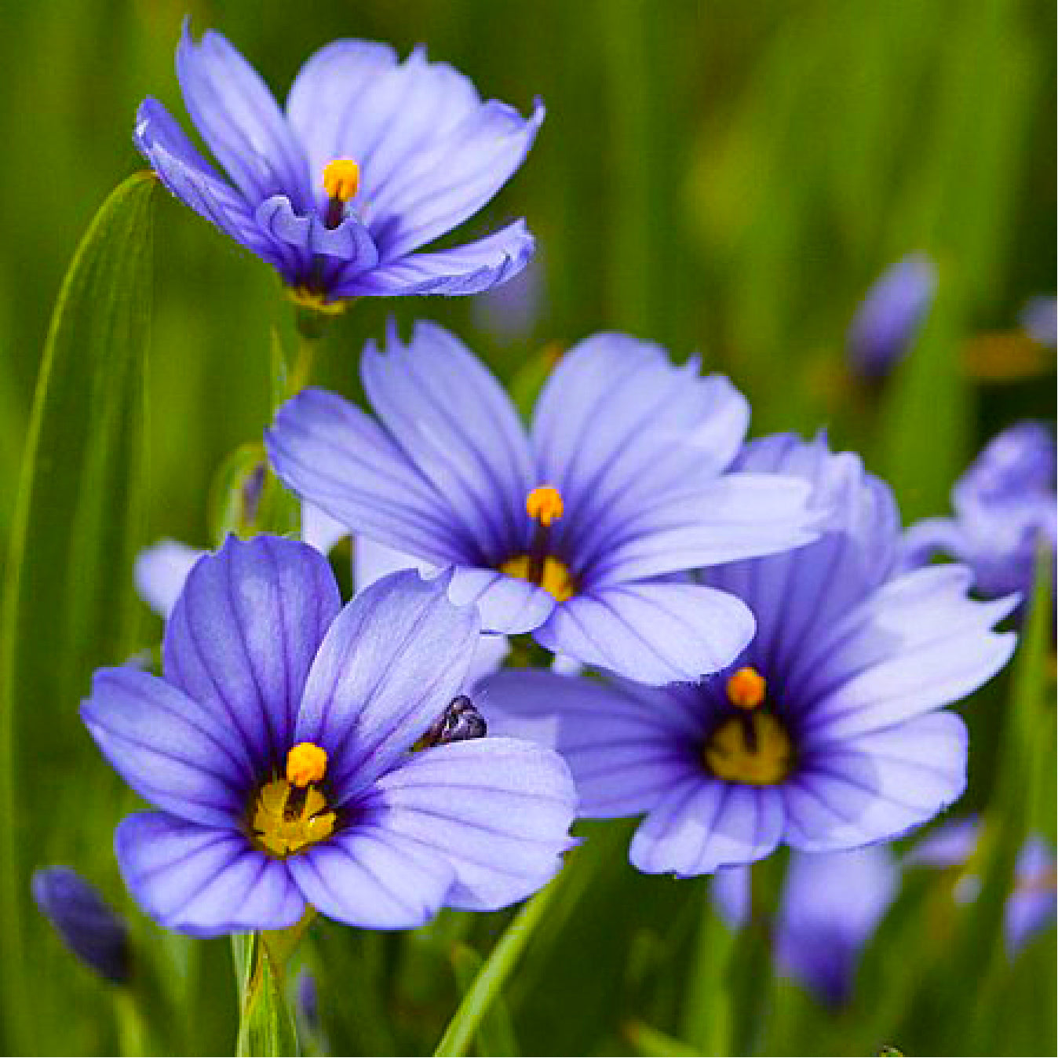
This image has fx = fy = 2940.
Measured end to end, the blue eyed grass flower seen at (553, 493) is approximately 0.024 m.
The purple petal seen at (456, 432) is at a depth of 0.128 m.
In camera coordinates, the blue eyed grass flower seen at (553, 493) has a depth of 0.127 m.
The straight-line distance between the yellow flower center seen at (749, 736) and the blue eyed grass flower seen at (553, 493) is 0.014 m.
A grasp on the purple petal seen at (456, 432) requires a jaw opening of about 0.005 m.
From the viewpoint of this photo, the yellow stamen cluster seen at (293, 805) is 0.116 m away.
